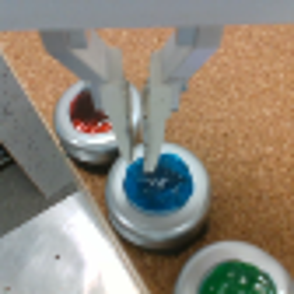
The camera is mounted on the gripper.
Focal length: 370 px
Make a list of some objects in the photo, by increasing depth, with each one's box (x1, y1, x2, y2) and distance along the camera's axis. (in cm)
silver jar blue center: [122, 154, 196, 214]; 22.0 cm
silver jar red center: [70, 91, 112, 133]; 26.4 cm
silver metal plate: [0, 192, 147, 294]; 69.4 cm
gray metal bar: [0, 56, 77, 196]; 140.7 cm

